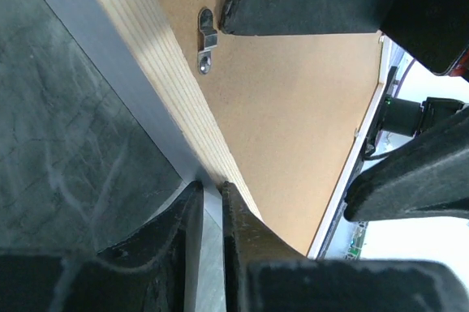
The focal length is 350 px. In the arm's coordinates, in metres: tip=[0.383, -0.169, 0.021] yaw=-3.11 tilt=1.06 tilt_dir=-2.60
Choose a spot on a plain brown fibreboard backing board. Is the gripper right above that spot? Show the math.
Plain brown fibreboard backing board: pixel (287, 85)
Going straight down, the gripper lands at: (190, 179)
Offset right in the image ≈ 0.088 m
Offset up in the image ≈ 0.023 m
Image right, in the arm's axes = (cos(yaw), sin(yaw)) = (cos(-3.11), sin(-3.11)) = (-1.000, -0.032)
Image up, in the arm's axes = (-sin(yaw), cos(yaw)) = (0.032, -1.000)
Move = offset right * image right + offset up * image up = 0.088 * (-1.000, -0.032) + 0.023 * (0.032, -1.000) = (-0.087, -0.026) m
Target = tip + move = (0.383, -0.169) + (-0.087, -0.026) = (0.296, -0.195) m
Length of the move = sqrt((-0.087)^2 + (-0.026)^2) = 0.091 m
Lined up (within 0.02 m)? 0.091 >= 0.02, so no
